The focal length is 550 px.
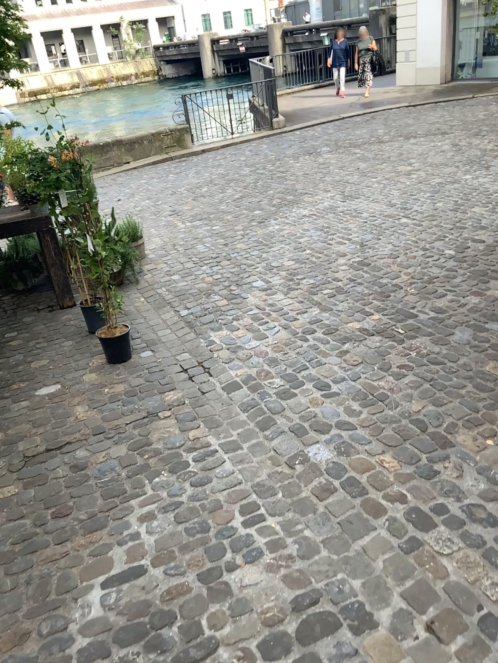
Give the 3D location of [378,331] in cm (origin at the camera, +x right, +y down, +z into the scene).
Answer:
(78, 4, 328)

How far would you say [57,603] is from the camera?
181 centimetres

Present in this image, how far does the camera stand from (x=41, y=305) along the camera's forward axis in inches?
181

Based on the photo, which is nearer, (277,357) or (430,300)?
(277,357)

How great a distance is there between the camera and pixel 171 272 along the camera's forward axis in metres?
4.78

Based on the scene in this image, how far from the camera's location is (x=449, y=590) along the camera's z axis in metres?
1.68

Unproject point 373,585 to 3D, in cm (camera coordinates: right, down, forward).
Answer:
(40, 82, 174)

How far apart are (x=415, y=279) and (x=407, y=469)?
2.00 m

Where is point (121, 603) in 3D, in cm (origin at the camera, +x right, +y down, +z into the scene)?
(-41, 90, 178)

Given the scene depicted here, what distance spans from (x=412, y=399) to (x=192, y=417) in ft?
3.53

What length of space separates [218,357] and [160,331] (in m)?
0.63

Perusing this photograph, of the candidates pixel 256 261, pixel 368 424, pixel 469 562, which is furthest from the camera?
pixel 256 261

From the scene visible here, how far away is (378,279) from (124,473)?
2381mm

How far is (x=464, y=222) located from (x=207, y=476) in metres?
3.58

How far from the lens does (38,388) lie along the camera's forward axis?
126 inches

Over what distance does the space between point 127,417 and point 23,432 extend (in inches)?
20.7

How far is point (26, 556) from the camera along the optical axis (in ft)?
6.59

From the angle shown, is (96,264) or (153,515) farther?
(96,264)

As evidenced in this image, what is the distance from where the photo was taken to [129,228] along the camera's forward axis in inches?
130

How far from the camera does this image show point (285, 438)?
2.49m

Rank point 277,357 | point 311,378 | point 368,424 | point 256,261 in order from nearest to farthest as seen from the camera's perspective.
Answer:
1. point 368,424
2. point 311,378
3. point 277,357
4. point 256,261

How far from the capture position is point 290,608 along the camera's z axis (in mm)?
1697
